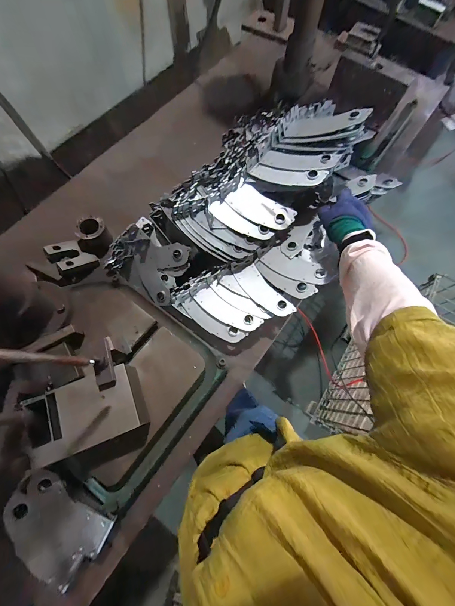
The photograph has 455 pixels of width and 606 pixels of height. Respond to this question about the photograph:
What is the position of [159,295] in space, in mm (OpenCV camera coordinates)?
(-171, -19, 645)

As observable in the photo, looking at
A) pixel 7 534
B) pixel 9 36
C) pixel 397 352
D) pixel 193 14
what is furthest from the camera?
pixel 193 14

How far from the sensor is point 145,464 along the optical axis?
1.705 feet

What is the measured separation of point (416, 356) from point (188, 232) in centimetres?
50.6

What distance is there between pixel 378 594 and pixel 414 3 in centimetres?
182.8

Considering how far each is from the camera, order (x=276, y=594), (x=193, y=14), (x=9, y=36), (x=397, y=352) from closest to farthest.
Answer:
(x=276, y=594)
(x=397, y=352)
(x=9, y=36)
(x=193, y=14)

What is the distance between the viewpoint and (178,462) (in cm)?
55.8

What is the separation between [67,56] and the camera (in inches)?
37.77

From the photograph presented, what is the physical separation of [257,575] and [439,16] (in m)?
1.886

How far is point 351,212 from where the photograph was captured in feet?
1.769

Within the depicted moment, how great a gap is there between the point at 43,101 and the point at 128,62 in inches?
17.06

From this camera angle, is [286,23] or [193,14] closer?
[286,23]

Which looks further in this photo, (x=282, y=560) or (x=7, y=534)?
(x=7, y=534)

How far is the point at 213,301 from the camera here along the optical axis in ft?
2.074

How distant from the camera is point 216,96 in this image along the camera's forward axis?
0.983 m

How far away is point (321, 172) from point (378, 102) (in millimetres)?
406

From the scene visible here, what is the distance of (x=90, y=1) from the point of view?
0.929m

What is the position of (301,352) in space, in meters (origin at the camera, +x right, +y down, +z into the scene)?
(0.388, 0.264, 1.355)

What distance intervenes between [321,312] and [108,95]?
58.48 inches

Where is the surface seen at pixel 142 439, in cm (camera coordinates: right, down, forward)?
(-16.7, 26.8, 50.3)

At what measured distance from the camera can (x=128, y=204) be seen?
0.811m

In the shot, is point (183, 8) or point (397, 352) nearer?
point (397, 352)

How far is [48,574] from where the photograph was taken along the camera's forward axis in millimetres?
442
